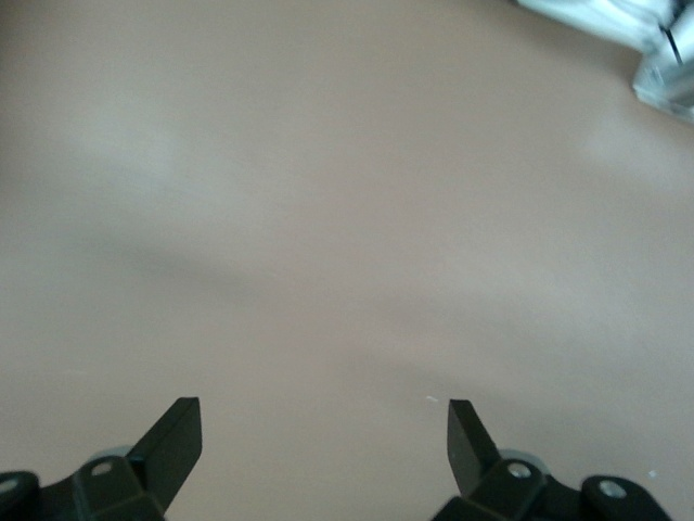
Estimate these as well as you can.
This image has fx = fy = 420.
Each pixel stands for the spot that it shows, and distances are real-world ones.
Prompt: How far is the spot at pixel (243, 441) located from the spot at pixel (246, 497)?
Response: 5.6 centimeters

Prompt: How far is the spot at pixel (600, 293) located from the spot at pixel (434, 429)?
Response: 20.6 centimeters

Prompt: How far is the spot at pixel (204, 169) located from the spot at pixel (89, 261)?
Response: 13.5 centimeters

